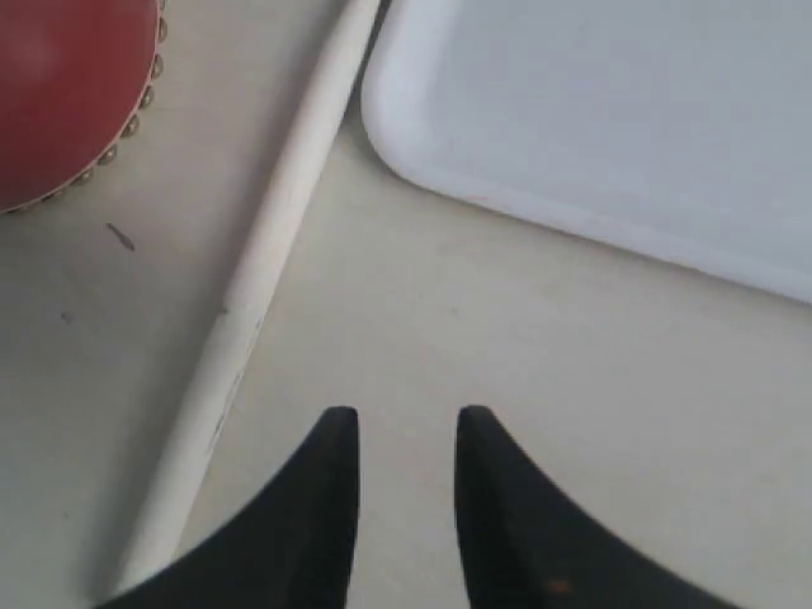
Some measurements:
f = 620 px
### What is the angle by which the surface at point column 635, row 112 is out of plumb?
89°.

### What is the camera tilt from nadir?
12°.

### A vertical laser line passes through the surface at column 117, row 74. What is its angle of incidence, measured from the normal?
80°.

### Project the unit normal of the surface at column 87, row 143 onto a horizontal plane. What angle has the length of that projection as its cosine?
12°.

